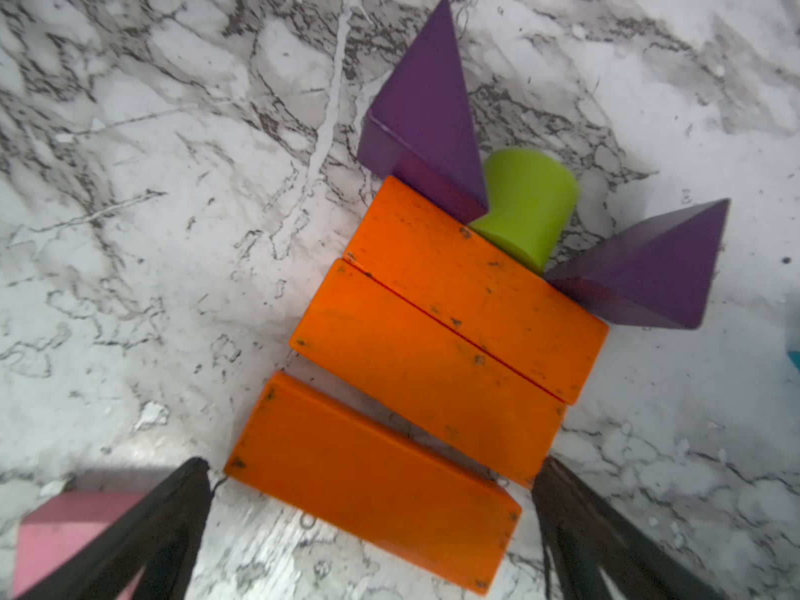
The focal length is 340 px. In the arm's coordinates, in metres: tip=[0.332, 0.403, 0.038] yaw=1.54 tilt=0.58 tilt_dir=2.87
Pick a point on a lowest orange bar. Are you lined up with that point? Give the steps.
Lowest orange bar: at (369, 482)
Spot straight below the gripper: (377, 478)
Error right in the image ≈ -0.002 m
Error up in the image ≈ -0.002 m
Image right, in the arm's axes = (cos(yaw), sin(yaw)) = (cos(1.54), sin(1.54)) = (0.031, 1.000)
Image up, in the arm's axes = (-sin(yaw), cos(yaw)) = (-1.000, 0.031)
Move = error right × image right + error up × image up = -0.002 × (0.031, 1.000) + (-0.002) × (-1.000, 0.031) = (0.002, -0.002) m
Goal = tip + move = (0.332, 0.403) + (0.002, -0.002) = (0.334, 0.401) m
Distance to move = √(0.002² + (-0.002)²) = 0.003 m
Lined up (within 0.02 m)? 0.003 < 0.02, so yes
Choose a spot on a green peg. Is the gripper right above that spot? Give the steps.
Green peg: at (525, 208)
Spot straight below the gripper: (377, 478)
Error right in the image ≈ 0.047 m
Error up in the image ≈ 0.077 m
Image right, in the arm's axes = (cos(yaw), sin(yaw)) = (cos(1.54), sin(1.54)) = (0.031, 1.000)
Image up, in the arm's axes = (-sin(yaw), cos(yaw)) = (-1.000, 0.031)
Move = error right × image right + error up × image up = 0.047 × (0.031, 1.000) + 0.077 × (-1.000, 0.031) = (-0.076, 0.049) m
Goal = tip + move = (0.332, 0.403) + (-0.076, 0.049) = (0.256, 0.452) m
Distance to move = √((-0.076)² + 0.049²) = 0.090 m
Lined up (within 0.02 m)? 0.090 ≥ 0.02, so no
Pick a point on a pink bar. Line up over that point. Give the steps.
Pink bar: at (62, 535)
Spot straight below the gripper: (377, 478)
Error right in the image ≈ -0.084 m
Error up in the image ≈ -0.011 m
Image right, in the arm's axes = (cos(yaw), sin(yaw)) = (cos(1.54), sin(1.54)) = (0.031, 1.000)
Image up, in the arm's axes = (-sin(yaw), cos(yaw)) = (-1.000, 0.031)
Move = error right × image right + error up × image up = -0.084 × (0.031, 1.000) + (-0.011) × (-1.000, 0.031) = (0.008, -0.084) m
Goal = tip + move = (0.332, 0.403) + (0.008, -0.084) = (0.340, 0.319) m
Distance to move = √(0.008² + (-0.084)²) = 0.084 m
Lined up to begin with (within 0.02 m)? 0.084 ≥ 0.02, so no
